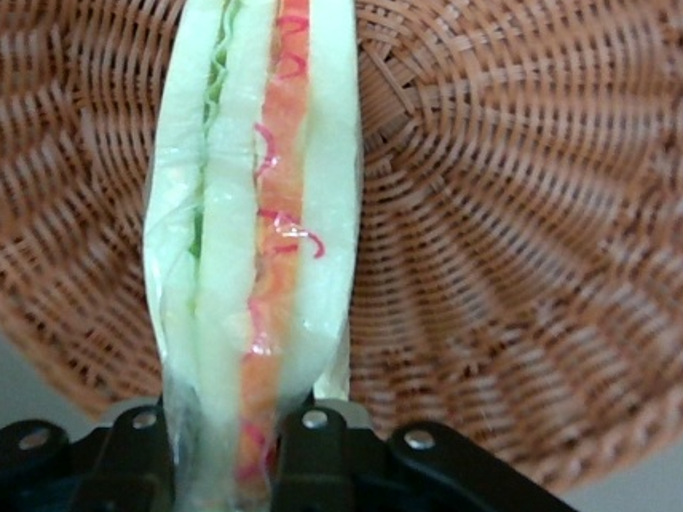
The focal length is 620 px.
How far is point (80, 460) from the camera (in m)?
0.112
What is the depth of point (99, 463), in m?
0.105
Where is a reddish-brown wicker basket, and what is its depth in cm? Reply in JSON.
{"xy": [546, 102], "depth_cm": 21.2}
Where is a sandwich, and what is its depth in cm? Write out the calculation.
Location: (256, 246)
Endpoints: (144, 243), (355, 256)
Span in the image = √((355 − 144)² + (256 − 243)²) = 211 px
Real span ≈ 4.7 cm
Depth = focal length × real span ÷ span in the image = 620 × 4.7 ÷ 211 = 13.8 cm
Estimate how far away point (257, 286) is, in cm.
13.2
